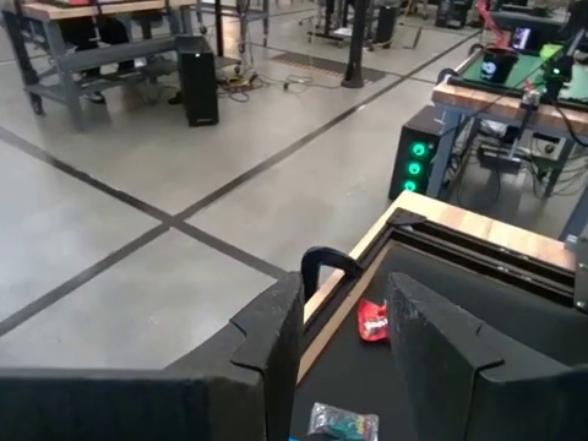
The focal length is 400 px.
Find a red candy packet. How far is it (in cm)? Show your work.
Position in the image: (374, 324)
Endpoints: (373, 303), (373, 341)
Span in the image = 341 - 303 = 38 px
True span ≈ 5.6 cm
Distance = focal length × true span / span in the image = 400 × 5.6 / 38 = 58.9 cm
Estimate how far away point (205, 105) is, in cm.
327.0
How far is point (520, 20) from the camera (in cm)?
247.5
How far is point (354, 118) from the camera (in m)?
3.660
